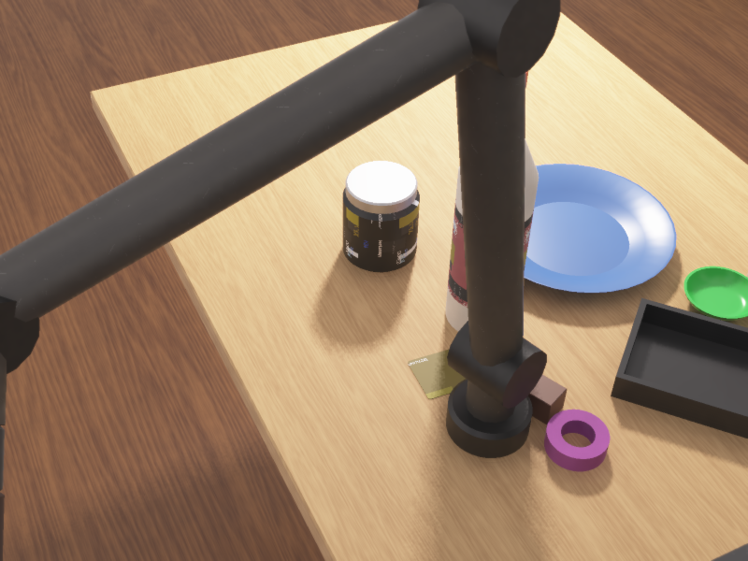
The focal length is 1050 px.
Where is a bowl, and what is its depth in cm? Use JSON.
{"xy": [718, 293], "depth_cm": 113.8}
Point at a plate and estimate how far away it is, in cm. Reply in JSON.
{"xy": [596, 231], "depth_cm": 121.0}
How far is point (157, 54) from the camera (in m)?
2.987
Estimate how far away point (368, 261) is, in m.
1.141
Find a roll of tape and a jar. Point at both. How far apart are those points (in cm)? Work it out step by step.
Roll of tape: pixel (573, 453), depth ≈ 95.6 cm
Jar: pixel (380, 216), depth ≈ 110.0 cm
Gap across the image ≈ 28.6 cm
Depth gap = 110.0 − 95.6 = 14.4 cm
Distance = √(gap across the image² + depth gap²) = √(28.6² + 14.4²) = 32.0 cm
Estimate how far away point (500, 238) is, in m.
0.780
